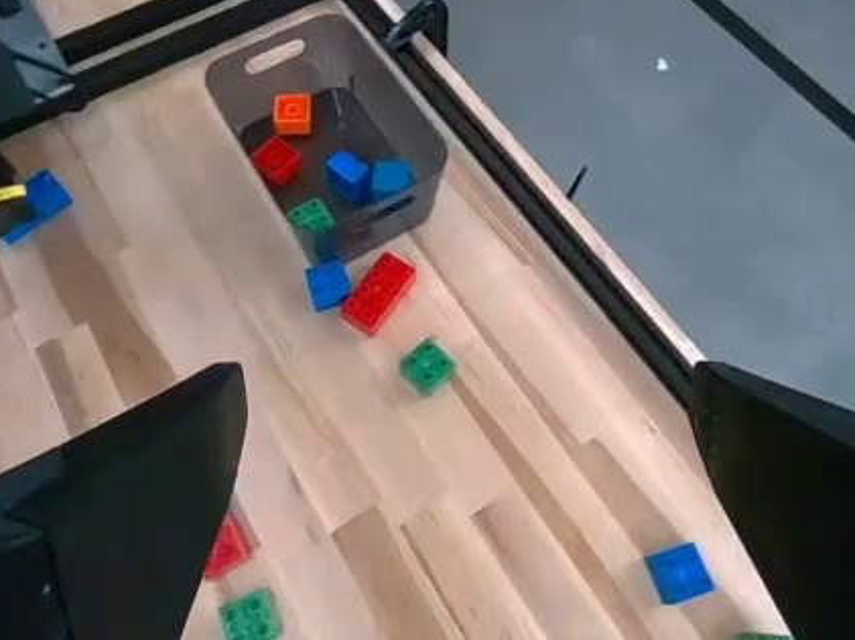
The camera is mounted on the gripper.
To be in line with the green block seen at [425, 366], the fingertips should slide 0.2 cm left.
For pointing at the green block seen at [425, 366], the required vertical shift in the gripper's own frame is down.
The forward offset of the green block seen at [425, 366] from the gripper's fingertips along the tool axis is 35.4 cm.
